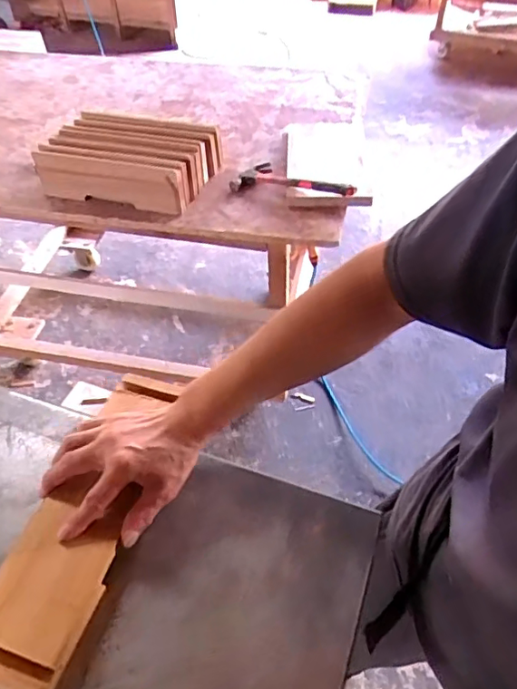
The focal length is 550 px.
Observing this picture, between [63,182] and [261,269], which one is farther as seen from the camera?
[261,269]

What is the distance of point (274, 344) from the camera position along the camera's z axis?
0.530m

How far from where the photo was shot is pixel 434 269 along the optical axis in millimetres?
429

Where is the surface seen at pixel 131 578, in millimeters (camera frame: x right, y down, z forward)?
(-117, 215, 502)

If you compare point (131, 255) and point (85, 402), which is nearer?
point (85, 402)

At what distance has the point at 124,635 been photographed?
1.550ft

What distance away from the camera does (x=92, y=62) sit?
1677 millimetres

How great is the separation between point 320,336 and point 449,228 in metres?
0.165

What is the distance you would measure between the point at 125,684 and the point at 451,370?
1523 millimetres

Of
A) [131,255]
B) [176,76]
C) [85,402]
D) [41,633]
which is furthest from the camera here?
[131,255]

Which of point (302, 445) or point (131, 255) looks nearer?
point (302, 445)

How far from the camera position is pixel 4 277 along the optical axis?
55.50 inches

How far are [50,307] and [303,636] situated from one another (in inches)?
73.25

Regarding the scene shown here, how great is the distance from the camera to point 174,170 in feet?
3.521

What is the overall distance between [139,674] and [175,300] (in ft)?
3.163

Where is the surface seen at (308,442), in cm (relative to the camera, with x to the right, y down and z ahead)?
(15.2, 29.6, 164.5)

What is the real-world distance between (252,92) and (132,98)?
0.332m

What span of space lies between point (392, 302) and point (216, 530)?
0.918 feet

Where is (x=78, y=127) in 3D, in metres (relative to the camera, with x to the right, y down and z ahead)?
(-0.389, -0.469, 1.180)

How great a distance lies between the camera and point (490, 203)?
0.366 metres

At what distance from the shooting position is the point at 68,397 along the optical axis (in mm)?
1759

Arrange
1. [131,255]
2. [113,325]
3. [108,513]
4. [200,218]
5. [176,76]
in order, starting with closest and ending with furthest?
[108,513], [200,218], [176,76], [113,325], [131,255]

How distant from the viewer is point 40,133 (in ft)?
4.650
